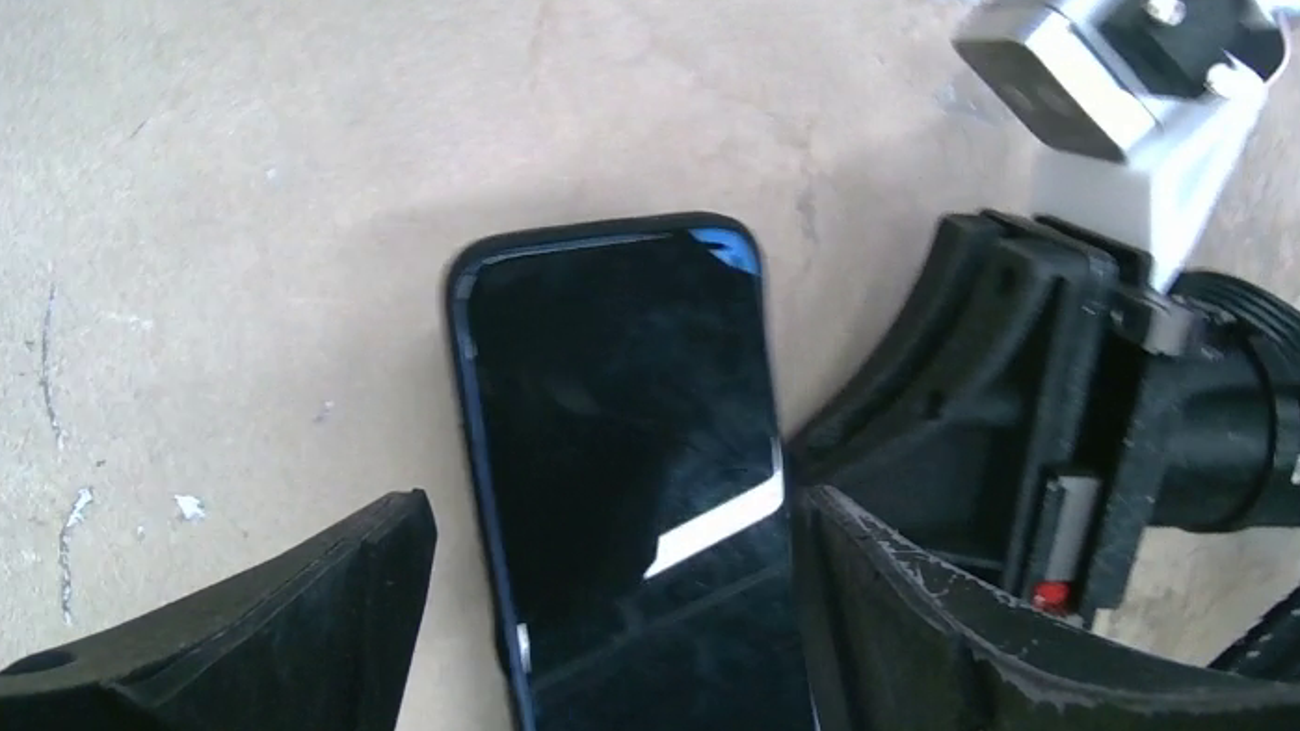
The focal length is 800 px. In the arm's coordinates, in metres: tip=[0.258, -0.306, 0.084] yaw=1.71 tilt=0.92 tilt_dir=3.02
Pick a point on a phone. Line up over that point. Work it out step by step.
Phone: pixel (601, 311)
Spot straight below the gripper: (572, 488)
Error right in the image: about 0.005 m
Error up in the image: about 0.040 m
Image right, in the arm's axes = (cos(yaw), sin(yaw)) = (cos(1.71), sin(1.71)) = (-0.139, 0.990)
Image up, in the arm's axes = (-sin(yaw), cos(yaw)) = (-0.990, -0.139)
Move = error right * image right + error up * image up = 0.005 * (-0.139, 0.990) + 0.040 * (-0.990, -0.139) = (-0.040, -0.001) m
New position = tip + move = (0.258, -0.306) + (-0.040, -0.001) = (0.218, -0.307) m
Distance to move = sqrt((-0.040)^2 + (-0.001)^2) = 0.040 m
Lined up before the move (within 0.02 m)? 0.040 >= 0.02, so no
